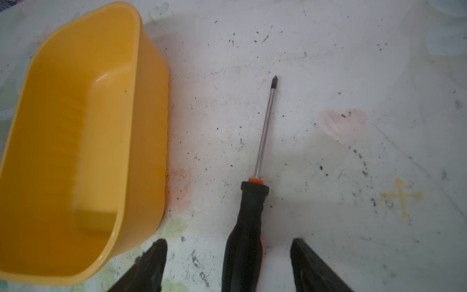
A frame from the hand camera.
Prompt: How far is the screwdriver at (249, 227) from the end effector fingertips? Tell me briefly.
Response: 1.5 in from the fingertips.

